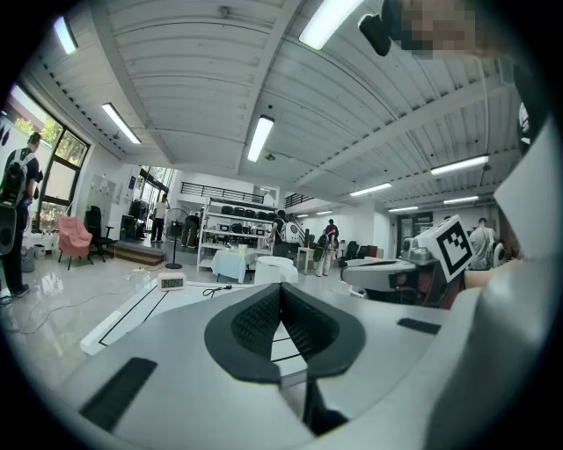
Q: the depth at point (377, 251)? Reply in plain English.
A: From the lens, point (377, 251) is about 418.4 cm away.
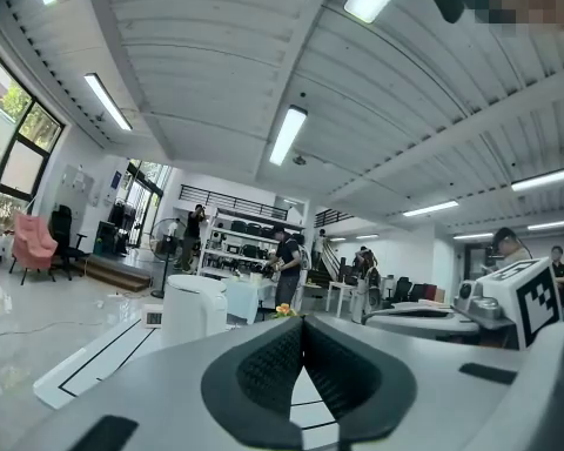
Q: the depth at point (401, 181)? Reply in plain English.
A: From the lens, point (401, 181) is about 281.0 cm away.
